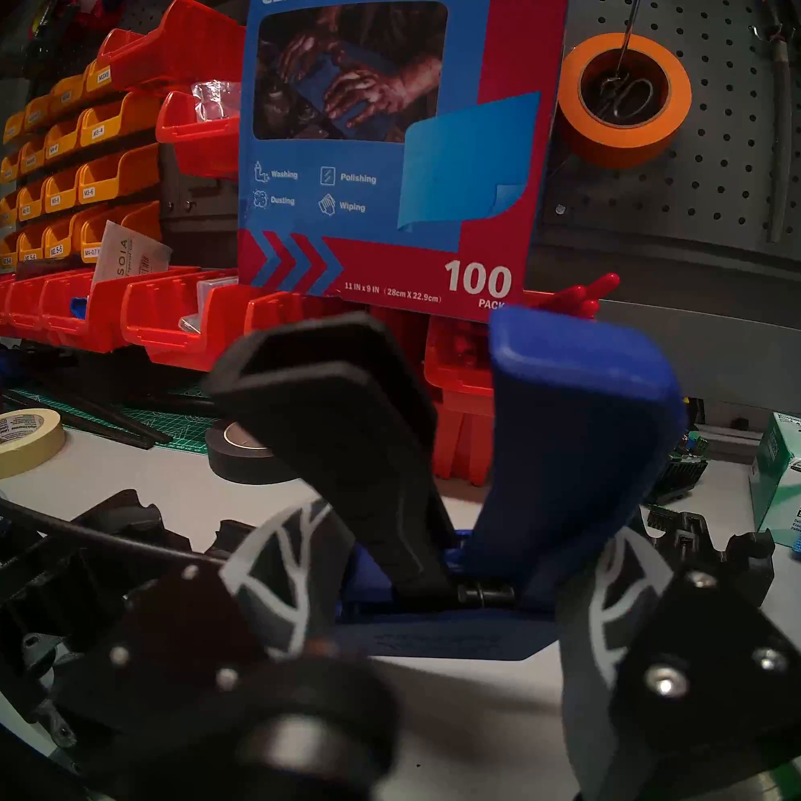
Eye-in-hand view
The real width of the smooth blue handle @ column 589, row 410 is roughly 1.1 inches.
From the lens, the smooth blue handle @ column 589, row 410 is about 2.2 inches away.
